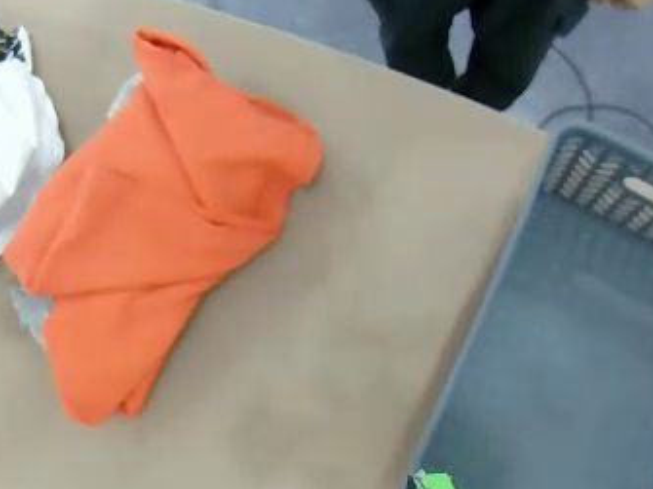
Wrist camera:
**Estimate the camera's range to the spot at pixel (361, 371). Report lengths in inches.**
About 22.2 in

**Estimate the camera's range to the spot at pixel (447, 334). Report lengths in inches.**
About 22.3 in

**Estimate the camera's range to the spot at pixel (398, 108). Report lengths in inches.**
About 24.3 in

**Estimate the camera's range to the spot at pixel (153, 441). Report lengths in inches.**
About 21.9 in

